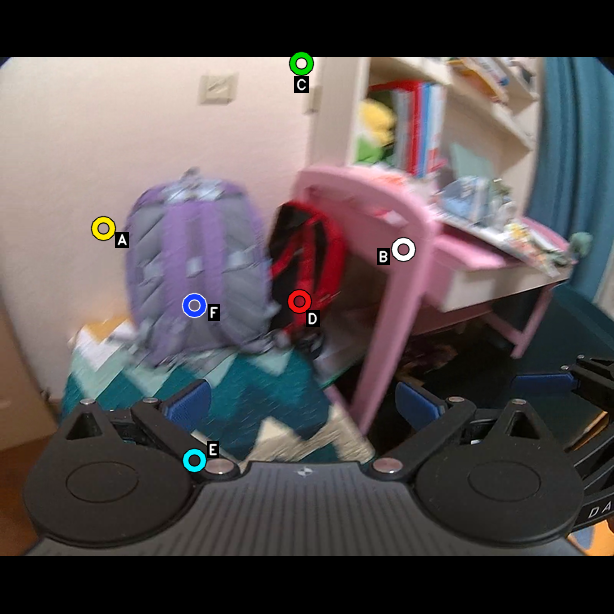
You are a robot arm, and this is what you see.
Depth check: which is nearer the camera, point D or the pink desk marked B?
The pink desk marked B.
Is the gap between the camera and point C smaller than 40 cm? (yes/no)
No.
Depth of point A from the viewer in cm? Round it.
61 cm.
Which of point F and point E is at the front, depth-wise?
Point E.
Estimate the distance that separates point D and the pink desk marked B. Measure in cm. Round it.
29 cm.
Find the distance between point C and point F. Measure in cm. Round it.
73 cm.
